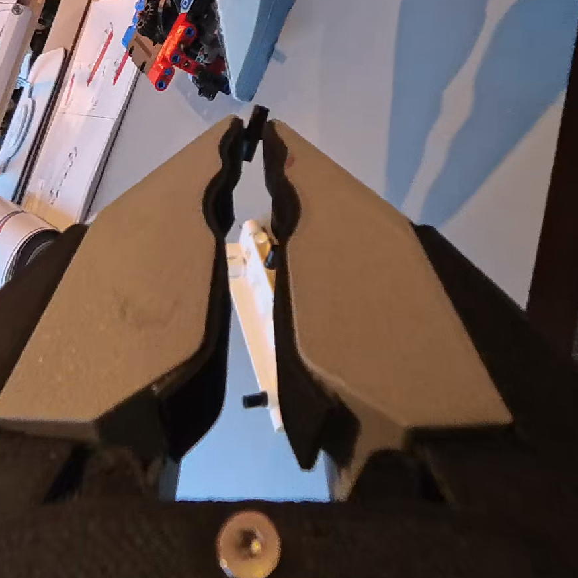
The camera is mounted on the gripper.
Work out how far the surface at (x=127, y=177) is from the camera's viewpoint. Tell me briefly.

Maybe 38.2 cm.

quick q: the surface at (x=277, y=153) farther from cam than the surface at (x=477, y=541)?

Yes.

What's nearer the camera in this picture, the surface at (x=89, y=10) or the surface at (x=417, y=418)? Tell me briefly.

The surface at (x=417, y=418) sits closer.

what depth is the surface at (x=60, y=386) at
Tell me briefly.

It's 7.1 cm away.

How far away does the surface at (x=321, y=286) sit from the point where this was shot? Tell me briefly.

8.6 cm or so.

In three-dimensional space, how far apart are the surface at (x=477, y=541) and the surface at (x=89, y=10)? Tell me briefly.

Just about 68.8 cm.

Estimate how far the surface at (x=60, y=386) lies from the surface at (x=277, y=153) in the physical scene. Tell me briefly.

Approximately 6.6 cm.

